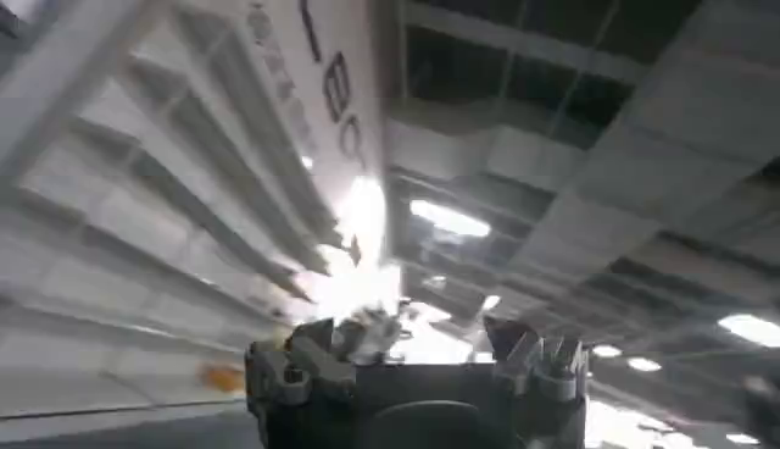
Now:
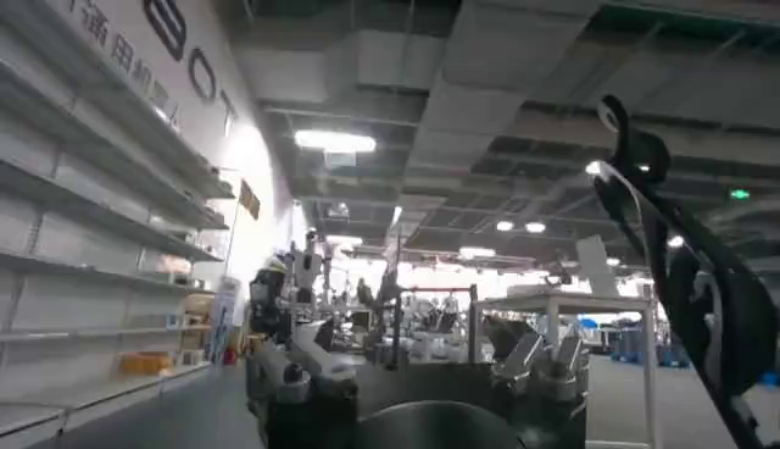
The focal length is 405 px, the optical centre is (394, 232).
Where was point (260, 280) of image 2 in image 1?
[342, 328]
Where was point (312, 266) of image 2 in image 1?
[394, 334]
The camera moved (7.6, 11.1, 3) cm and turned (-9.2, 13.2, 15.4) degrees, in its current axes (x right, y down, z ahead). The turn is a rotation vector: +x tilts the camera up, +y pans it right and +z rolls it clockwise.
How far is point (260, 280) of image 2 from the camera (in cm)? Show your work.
Match in image 1: (342, 328)
Lens distortion: small
Corrected for the turn = (342, 328) rotated by (9.2, -13.2, -15.4) degrees = (266, 288)
Parallax in y = 288 - 280 = 8 px, too small to triangulate
Depth by eye ≈ 487.0 cm
